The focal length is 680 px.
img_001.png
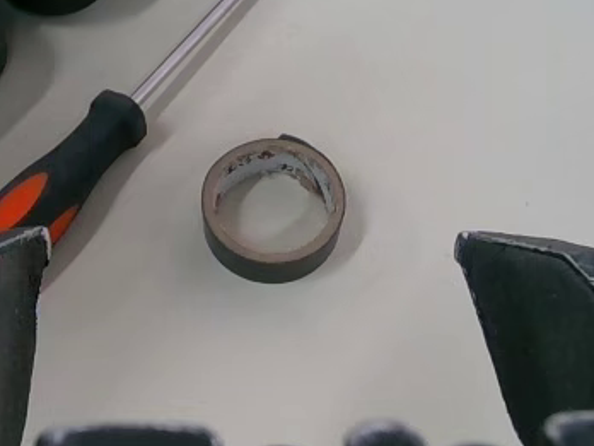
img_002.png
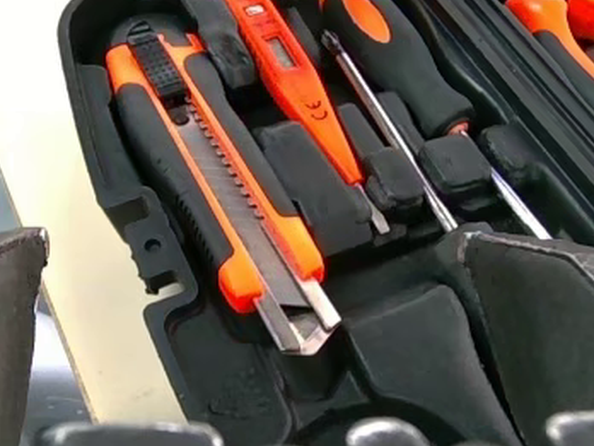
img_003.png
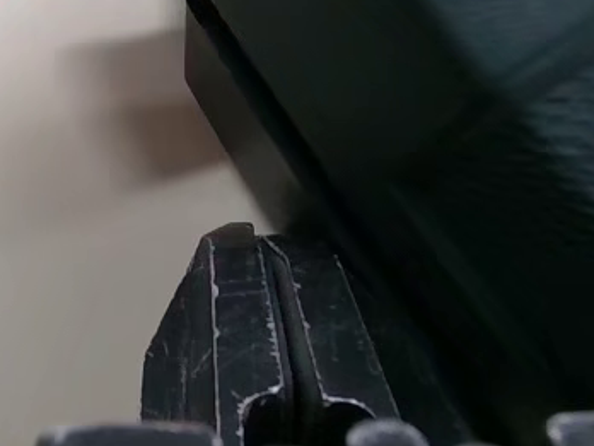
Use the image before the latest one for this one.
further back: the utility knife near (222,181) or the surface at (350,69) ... the surface at (350,69)
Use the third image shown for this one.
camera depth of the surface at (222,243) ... 8.1 cm
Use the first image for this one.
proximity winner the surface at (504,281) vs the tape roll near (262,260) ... the surface at (504,281)
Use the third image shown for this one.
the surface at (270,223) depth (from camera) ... 10.6 cm
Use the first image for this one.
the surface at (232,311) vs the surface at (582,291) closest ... the surface at (582,291)
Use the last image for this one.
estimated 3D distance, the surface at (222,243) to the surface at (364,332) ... 2.1 cm
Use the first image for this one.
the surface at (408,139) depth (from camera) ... 25.7 cm
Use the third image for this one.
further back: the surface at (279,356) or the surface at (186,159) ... the surface at (186,159)
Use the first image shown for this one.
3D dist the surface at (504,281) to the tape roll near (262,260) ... 13.0 cm
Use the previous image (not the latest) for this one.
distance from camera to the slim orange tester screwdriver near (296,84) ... 23.9 cm
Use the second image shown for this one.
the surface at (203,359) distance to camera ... 18.1 cm
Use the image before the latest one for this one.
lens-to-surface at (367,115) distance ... 24.2 cm
